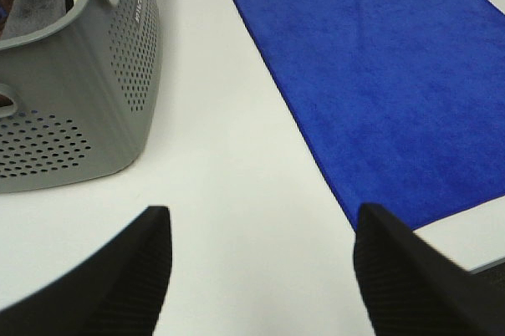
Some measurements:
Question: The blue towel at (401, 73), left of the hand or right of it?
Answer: right

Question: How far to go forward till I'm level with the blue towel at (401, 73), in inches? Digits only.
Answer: 15.8

